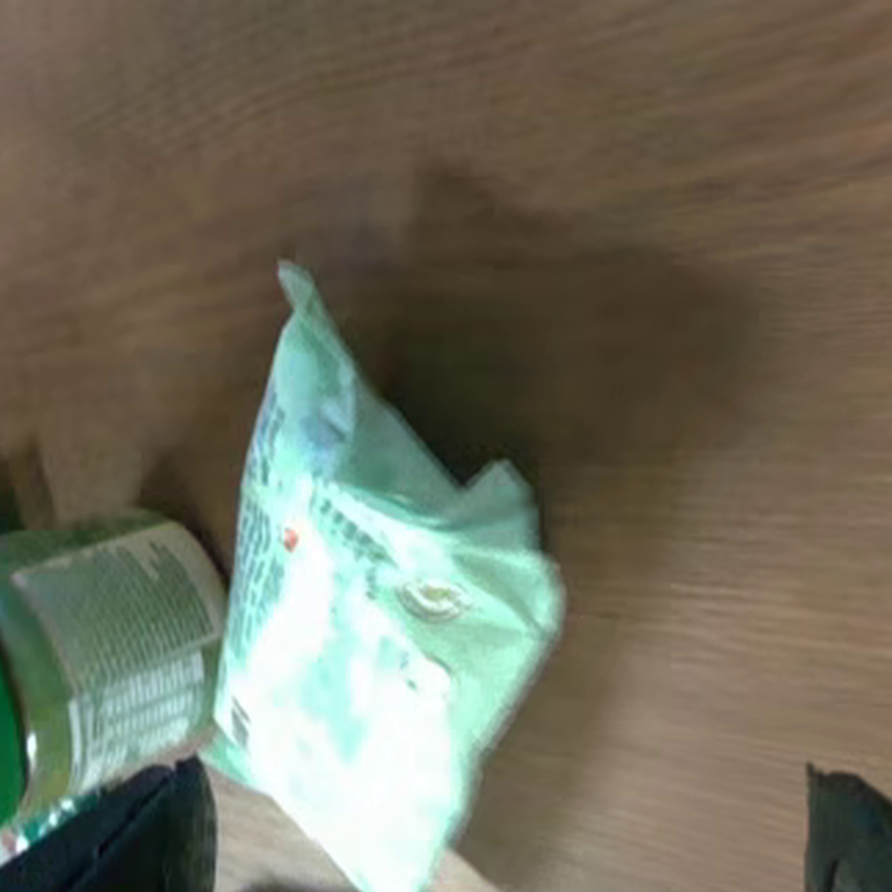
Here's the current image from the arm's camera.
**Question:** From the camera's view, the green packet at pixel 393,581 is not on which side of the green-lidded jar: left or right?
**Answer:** left

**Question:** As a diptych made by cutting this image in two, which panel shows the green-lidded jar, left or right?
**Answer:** left

